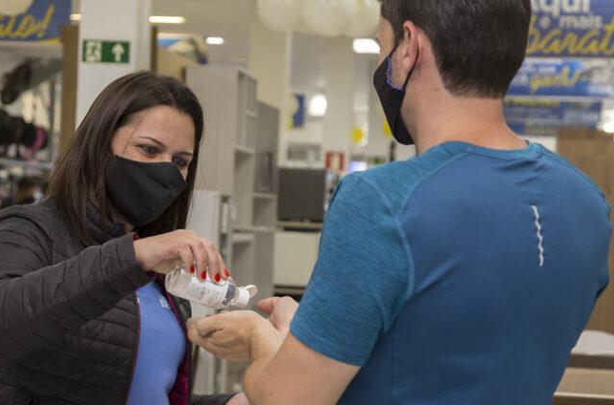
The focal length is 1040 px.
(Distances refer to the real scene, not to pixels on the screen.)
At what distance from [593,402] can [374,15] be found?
189 inches

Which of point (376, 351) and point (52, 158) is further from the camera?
point (52, 158)

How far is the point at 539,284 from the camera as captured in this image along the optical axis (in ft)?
4.43

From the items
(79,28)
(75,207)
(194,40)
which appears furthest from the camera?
(194,40)

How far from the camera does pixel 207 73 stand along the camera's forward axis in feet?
22.4

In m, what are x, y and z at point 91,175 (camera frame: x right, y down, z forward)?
(-0.44, -0.06, 2.09)

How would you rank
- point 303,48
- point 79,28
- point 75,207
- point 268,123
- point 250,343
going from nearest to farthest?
point 250,343
point 75,207
point 79,28
point 268,123
point 303,48

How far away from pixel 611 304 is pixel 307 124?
65.8 ft

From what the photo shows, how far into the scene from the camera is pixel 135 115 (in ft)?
7.02

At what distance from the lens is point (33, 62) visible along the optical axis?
14.3 m

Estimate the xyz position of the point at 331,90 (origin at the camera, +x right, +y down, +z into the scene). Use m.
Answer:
(0.35, -1.60, 14.85)

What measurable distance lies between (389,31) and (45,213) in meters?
0.87

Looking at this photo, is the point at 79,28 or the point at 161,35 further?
the point at 161,35

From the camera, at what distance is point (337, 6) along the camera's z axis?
741 cm

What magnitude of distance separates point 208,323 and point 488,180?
22.7 inches

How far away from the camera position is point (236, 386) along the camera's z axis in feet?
22.3

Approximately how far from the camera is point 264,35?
12.1m

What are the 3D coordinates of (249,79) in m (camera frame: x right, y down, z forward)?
(-0.39, -0.84, 7.13)

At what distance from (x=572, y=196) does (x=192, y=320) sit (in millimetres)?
726

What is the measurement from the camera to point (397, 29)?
1.43 metres

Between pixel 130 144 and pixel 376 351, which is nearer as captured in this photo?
pixel 376 351

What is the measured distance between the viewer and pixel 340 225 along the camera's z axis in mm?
1307

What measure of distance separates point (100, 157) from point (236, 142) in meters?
4.82
